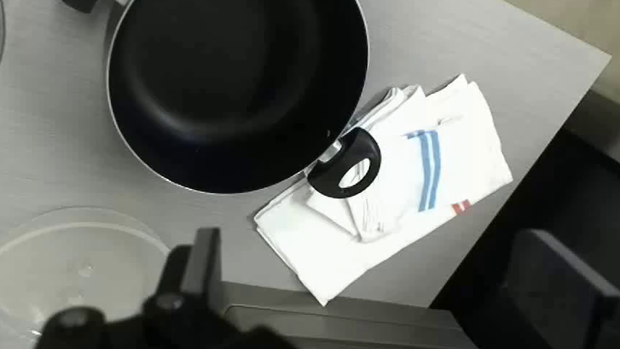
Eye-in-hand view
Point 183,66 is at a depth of 54.2 cm.
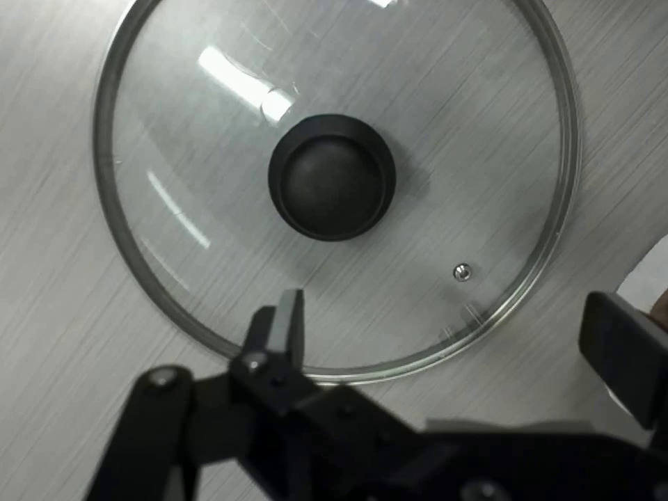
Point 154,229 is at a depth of 28.0 cm.
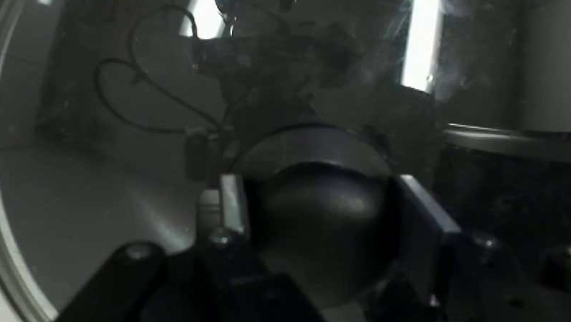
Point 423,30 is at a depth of 19.5 cm.
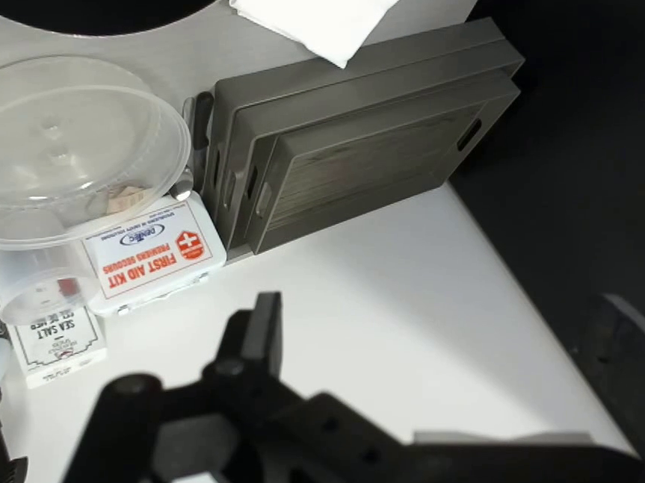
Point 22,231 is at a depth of 66.4 cm.
